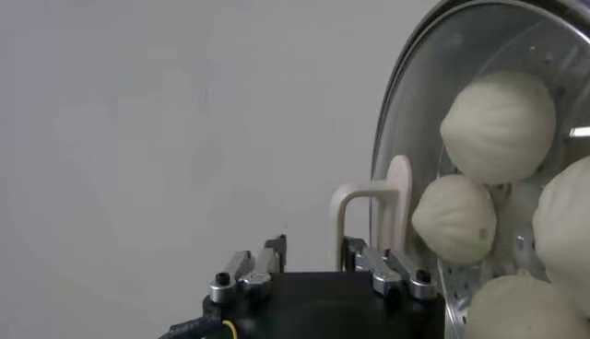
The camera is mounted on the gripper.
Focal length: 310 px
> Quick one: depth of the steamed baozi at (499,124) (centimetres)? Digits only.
19.1
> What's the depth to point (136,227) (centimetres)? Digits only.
53.0
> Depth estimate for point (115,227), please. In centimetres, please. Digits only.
53.0
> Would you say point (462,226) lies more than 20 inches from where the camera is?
no
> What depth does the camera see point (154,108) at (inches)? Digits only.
20.4
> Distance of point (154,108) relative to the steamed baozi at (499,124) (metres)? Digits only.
0.501
